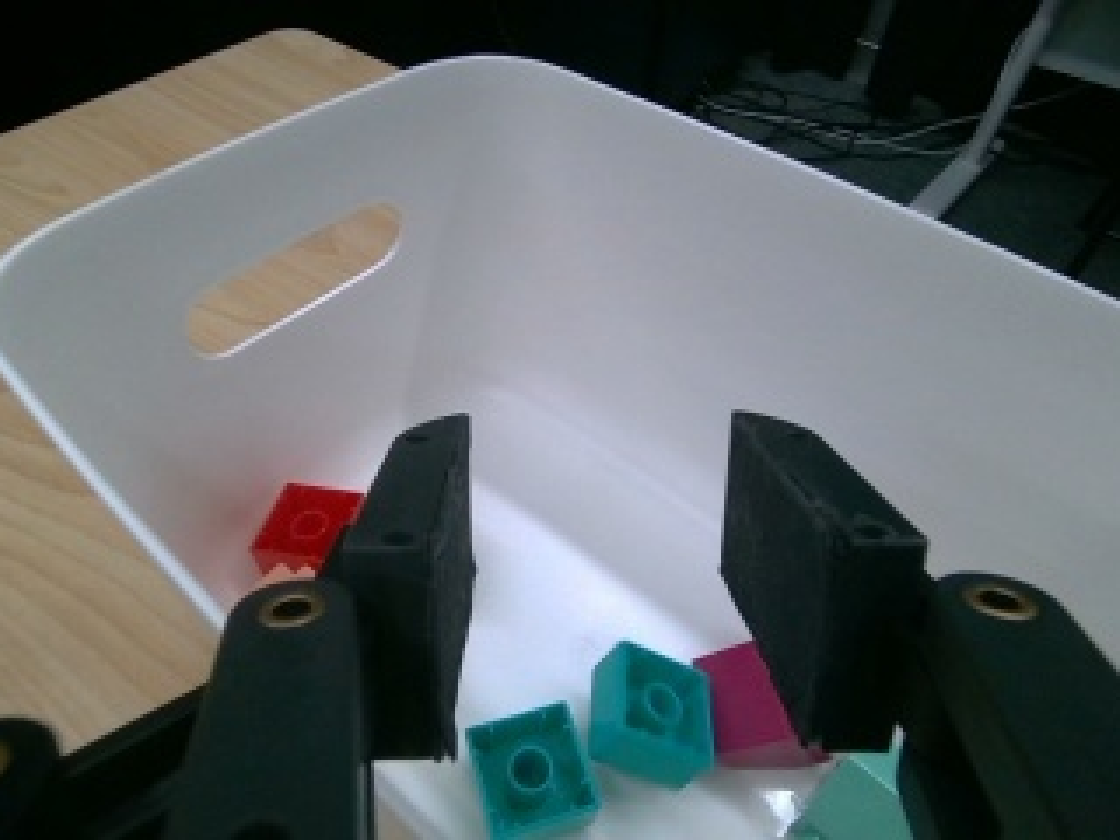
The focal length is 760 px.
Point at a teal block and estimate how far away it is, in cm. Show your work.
Location: (649, 691)
Opposite edges: (649, 777), (656, 655)
Apparent span = sqrt((656 - 649)^2 + (777 - 655)^2) = 122 px
Real span: about 3.6 cm
Depth = focal length * real span / apparent span = 760 * 3.6 / 122 = 22.4 cm
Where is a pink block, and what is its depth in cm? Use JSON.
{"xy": [757, 743], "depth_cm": 22.5}
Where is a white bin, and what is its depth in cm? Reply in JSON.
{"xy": [638, 281], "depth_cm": 26.5}
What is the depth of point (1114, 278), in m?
1.59
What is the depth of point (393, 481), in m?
0.08
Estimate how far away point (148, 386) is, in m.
0.21
